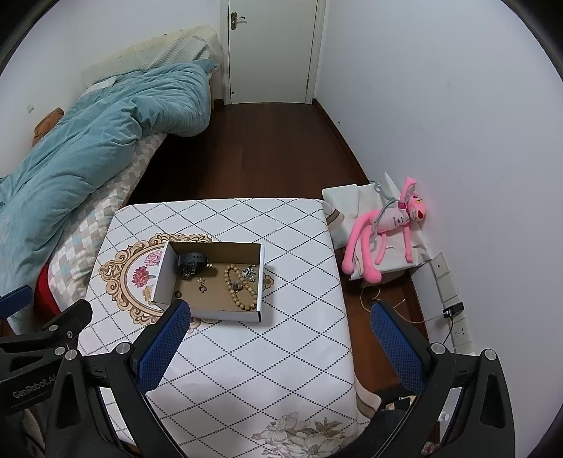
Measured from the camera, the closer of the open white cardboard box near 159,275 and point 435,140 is the open white cardboard box near 159,275.
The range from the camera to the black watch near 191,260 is 36.0 cm.
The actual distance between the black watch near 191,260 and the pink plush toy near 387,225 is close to 70.6 cm.
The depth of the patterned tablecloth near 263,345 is 33.7 cm.
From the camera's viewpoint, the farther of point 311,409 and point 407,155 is point 407,155.
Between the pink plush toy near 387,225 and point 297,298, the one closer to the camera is point 297,298.
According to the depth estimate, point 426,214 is 69.6 cm from the camera.
